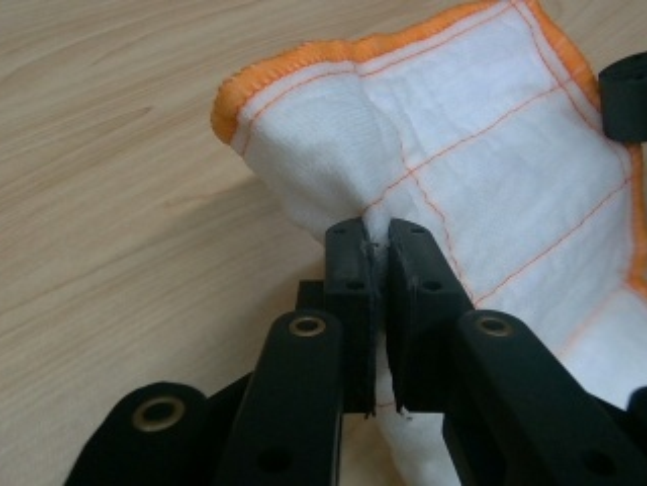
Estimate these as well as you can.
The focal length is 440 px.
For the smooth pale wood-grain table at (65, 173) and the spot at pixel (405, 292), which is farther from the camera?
The smooth pale wood-grain table at (65, 173)
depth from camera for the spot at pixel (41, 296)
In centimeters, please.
16.3 cm
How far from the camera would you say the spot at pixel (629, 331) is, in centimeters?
16.5 cm
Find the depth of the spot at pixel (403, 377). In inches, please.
3.1 in
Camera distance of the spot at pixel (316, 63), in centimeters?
10.3 cm
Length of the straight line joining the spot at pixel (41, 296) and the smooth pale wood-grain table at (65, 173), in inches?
2.4 in
